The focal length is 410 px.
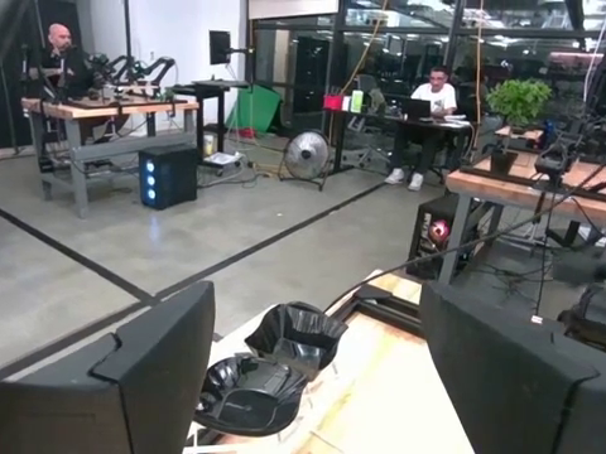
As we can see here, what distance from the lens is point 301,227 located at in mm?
3391

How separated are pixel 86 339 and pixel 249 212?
1903mm

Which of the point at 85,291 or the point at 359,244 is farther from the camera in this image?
the point at 359,244

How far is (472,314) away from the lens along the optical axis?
0.277 ft

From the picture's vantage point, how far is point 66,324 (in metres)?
2.018

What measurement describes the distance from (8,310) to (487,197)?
2.453 meters

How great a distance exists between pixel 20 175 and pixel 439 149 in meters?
4.339

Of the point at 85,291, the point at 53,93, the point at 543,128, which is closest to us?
the point at 543,128

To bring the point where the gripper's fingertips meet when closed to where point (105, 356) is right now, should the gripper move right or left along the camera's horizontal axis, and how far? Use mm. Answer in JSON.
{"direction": "left", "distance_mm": 36}

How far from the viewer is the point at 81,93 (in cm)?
325.2

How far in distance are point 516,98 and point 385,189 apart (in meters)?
2.694

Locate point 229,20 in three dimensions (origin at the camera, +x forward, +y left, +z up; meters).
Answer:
(5.268, 0.963, 2.678)

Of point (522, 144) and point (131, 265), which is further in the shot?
point (131, 265)

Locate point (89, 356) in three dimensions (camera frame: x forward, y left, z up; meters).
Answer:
(0.063, 0.034, -0.021)

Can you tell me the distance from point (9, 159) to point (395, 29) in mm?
4774

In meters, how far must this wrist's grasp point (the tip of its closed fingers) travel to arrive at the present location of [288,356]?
0.367

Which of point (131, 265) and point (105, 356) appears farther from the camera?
point (131, 265)

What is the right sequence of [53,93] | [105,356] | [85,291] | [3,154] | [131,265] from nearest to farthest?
1. [105,356]
2. [85,291]
3. [131,265]
4. [53,93]
5. [3,154]

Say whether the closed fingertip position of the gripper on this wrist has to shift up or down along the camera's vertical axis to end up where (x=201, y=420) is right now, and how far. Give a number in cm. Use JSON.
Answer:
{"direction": "down", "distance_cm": 13.8}

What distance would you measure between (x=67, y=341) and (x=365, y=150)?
4033 millimetres

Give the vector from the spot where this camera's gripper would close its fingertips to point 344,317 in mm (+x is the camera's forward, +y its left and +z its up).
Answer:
(651, -70, -147)

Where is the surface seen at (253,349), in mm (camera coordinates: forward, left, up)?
(458, 57, -139)

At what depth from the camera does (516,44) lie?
423.3 cm

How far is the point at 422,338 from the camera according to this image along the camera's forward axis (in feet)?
2.376

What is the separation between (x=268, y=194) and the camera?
407.8cm

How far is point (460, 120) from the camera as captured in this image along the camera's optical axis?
12.641 feet

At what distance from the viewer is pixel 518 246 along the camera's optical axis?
8.299 ft
